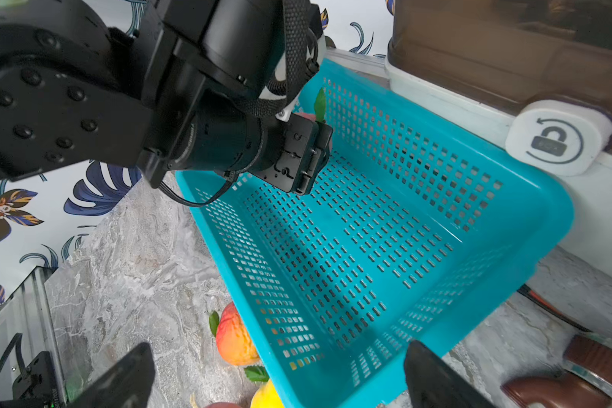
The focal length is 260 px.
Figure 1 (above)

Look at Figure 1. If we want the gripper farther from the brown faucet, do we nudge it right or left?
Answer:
left
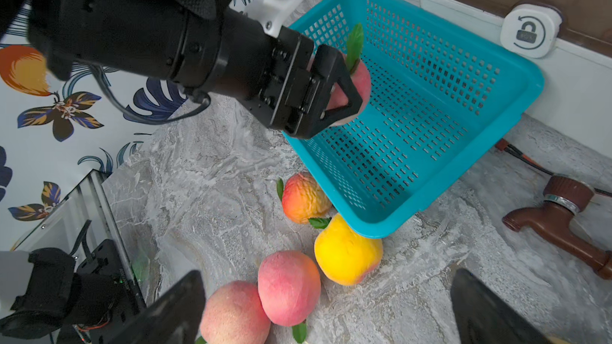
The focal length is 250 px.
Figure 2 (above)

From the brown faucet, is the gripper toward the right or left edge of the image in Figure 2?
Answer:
left
